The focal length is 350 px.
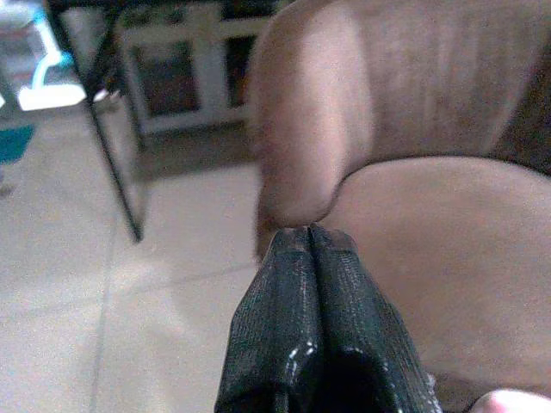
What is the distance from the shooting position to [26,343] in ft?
2.899

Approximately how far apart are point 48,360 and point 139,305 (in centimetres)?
23.3

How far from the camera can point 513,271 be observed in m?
0.553

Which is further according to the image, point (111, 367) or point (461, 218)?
point (111, 367)

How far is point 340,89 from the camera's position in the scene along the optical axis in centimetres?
65.3

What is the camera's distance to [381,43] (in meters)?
0.706

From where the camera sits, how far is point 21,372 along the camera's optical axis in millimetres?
831

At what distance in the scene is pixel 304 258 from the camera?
0.250 ft

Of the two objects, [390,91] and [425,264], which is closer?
[425,264]

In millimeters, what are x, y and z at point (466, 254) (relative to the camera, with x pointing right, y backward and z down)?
(307, -576, 74)

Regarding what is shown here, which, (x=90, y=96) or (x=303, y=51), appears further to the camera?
(x=90, y=96)

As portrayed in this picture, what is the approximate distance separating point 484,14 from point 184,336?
1004 millimetres

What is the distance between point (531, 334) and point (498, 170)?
1.428 feet

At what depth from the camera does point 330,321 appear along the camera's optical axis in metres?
0.061

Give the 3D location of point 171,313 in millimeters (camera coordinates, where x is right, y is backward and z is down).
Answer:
(-287, -943, 281)

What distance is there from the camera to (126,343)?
2.895ft

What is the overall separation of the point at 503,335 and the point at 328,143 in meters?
0.387

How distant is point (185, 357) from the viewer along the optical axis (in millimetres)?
854

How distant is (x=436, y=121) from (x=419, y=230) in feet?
1.039

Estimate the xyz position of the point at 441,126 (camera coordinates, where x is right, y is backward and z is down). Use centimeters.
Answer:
(37.3, -80.5, -19.1)

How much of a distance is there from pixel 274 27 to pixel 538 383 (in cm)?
67.7
